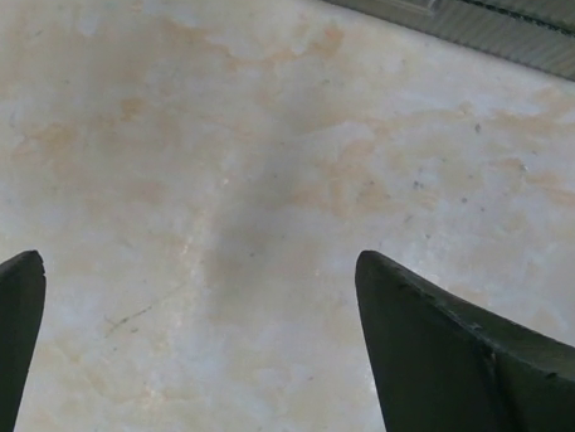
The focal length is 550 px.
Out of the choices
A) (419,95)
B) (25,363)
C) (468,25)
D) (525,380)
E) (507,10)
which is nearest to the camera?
(525,380)

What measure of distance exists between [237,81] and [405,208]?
0.366 ft

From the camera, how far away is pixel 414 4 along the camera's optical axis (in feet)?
0.791

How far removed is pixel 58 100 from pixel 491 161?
236 millimetres

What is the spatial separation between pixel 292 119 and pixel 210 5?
0.077 metres

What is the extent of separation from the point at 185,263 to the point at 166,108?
8.6 centimetres

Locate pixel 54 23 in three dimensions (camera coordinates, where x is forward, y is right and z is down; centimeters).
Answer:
(29.2, -13.3, -11.1)

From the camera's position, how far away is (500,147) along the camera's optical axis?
290 mm

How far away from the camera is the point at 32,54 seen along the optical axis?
293mm

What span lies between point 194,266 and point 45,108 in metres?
0.124

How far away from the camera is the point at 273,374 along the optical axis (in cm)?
29.8

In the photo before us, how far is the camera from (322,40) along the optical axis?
0.290m

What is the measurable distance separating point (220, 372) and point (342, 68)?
175mm

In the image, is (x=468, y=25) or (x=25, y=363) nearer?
(x=25, y=363)

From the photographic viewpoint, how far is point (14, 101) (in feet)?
0.965

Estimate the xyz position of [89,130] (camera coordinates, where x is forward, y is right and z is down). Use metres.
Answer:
(0.294, -0.112, -0.048)

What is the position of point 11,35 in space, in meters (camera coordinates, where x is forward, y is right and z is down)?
(0.293, -0.160, -0.105)

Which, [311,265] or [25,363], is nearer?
[25,363]

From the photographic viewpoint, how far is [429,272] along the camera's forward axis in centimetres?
29.4

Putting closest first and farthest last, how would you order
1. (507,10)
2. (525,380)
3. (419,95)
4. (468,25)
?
1. (525,380)
2. (507,10)
3. (468,25)
4. (419,95)

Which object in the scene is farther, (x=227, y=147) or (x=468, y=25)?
(x=227, y=147)

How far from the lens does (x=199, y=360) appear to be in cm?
29.8

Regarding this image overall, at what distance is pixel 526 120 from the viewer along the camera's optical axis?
0.289m
